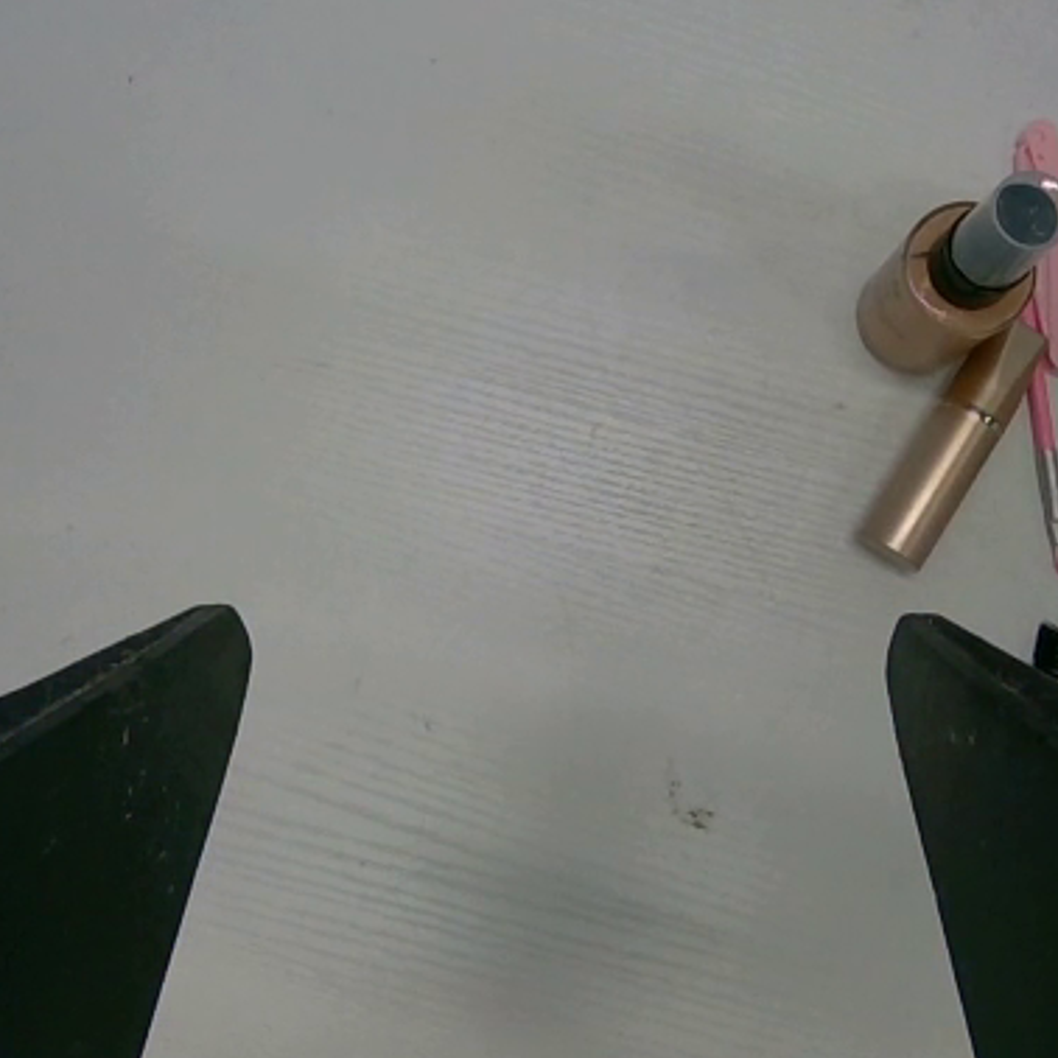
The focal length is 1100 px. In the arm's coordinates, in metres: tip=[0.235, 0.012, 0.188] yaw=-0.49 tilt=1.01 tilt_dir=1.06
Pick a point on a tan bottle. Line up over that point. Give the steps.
Tan bottle: at (958, 281)
Going straight down, the gripper lands at: (569, 639)
Offset right in the picture ≈ 0.096 m
Offset up in the picture ≈ 0.088 m
Picture right, in the arm's axes = (cos(yaw), sin(yaw)) = (cos(-0.49), sin(-0.49)) = (0.882, -0.471)
Picture up, in the arm's axes = (-sin(yaw), cos(yaw)) = (0.471, 0.882)
Move = offset right × picture right + offset up × picture up = 0.096 × (0.882, -0.471) + 0.088 × (0.471, 0.882) = (0.126, 0.032) m
New position = tip + move = (0.235, 0.012) + (0.126, 0.032) = (0.361, 0.044) m
Length of the move = √(0.126² + 0.032²) = 0.130 m
Already lined up (within 0.02 m)? 0.130 ≥ 0.02, so no
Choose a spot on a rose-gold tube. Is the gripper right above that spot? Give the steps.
Rose-gold tube: at (933, 477)
Going straight down, the gripper lands at: (569, 639)
Offset right in the picture ≈ 0.104 m
Offset up in the picture ≈ 0.047 m
Picture right, in the arm's axes = (cos(yaw), sin(yaw)) = (cos(-0.49), sin(-0.49)) = (0.882, -0.471)
Picture up, in the arm's axes = (-sin(yaw), cos(yaw)) = (0.471, 0.882)
Move = offset right × picture right + offset up × picture up = 0.104 × (0.882, -0.471) + 0.047 × (0.471, 0.882) = (0.114, -0.008) m
New position = tip + move = (0.235, 0.012) + (0.114, -0.008) = (0.349, 0.004) m
Length of the move = √(0.114² + (-0.008)²) = 0.114 m
Lined up (within 0.02 m)? 0.114 ≥ 0.02, so no
